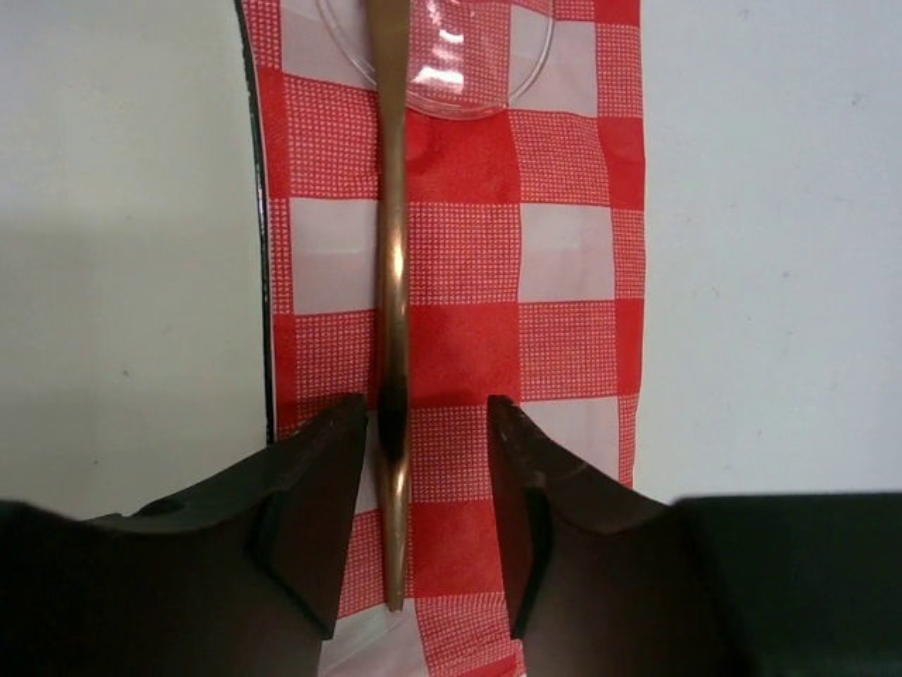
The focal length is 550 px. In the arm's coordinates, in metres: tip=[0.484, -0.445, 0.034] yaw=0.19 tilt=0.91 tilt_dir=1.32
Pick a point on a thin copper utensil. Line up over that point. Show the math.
Thin copper utensil: pixel (392, 309)
Where the gripper would land: (432, 406)
Offset right in the image ≈ -0.012 m
Offset up in the image ≈ 0.027 m
Image right, in the arm's axes = (cos(yaw), sin(yaw)) = (cos(0.19), sin(0.19)) = (0.982, 0.189)
Image up, in the arm's axes = (-sin(yaw), cos(yaw)) = (-0.189, 0.982)
Move = offset right × image right + offset up × image up = -0.012 × (0.982, 0.189) + 0.027 × (-0.189, 0.982) = (-0.017, 0.024) m
Goal = tip + move = (0.484, -0.445) + (-0.017, 0.024) = (0.467, -0.421) m
Distance to move = √((-0.017)² + 0.024²) = 0.029 m
Lined up to begin with (within 0.02 m)? 0.029 ≥ 0.02, so no
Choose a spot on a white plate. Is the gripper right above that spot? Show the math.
White plate: pixel (136, 334)
Where the gripper would land: (432, 406)
Offset right in the image ≈ -0.069 m
Offset up in the image ≈ 0.022 m
Image right, in the arm's axes = (cos(yaw), sin(yaw)) = (cos(0.19), sin(0.19)) = (0.982, 0.189)
Image up, in the arm's axes = (-sin(yaw), cos(yaw)) = (-0.189, 0.982)
Move = offset right × image right + offset up × image up = -0.069 × (0.982, 0.189) + 0.022 × (-0.189, 0.982) = (-0.072, 0.009) m
Goal = tip + move = (0.484, -0.445) + (-0.072, 0.009) = (0.412, -0.436) m
Distance to move = √((-0.072)² + 0.009²) = 0.073 m
Lined up (within 0.02 m)? 0.073 ≥ 0.02, so no
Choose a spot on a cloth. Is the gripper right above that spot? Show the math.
Cloth: pixel (527, 196)
Where the gripper would land: (432, 406)
Offset right in the image ≈ 0.028 m
Offset up in the image ≈ 0.058 m
Image right, in the arm's axes = (cos(yaw), sin(yaw)) = (cos(0.19), sin(0.19)) = (0.982, 0.189)
Image up, in the arm's axes = (-sin(yaw), cos(yaw)) = (-0.189, 0.982)
Move = offset right × image right + offset up × image up = 0.028 × (0.982, 0.189) + 0.058 × (-0.189, 0.982) = (0.017, 0.062) m
Goal = tip + move = (0.484, -0.445) + (0.017, 0.062) = (0.501, -0.383) m
Distance to move = √(0.017² + 0.062²) = 0.064 m
Lined up (within 0.02 m)? 0.064 ≥ 0.02, so no
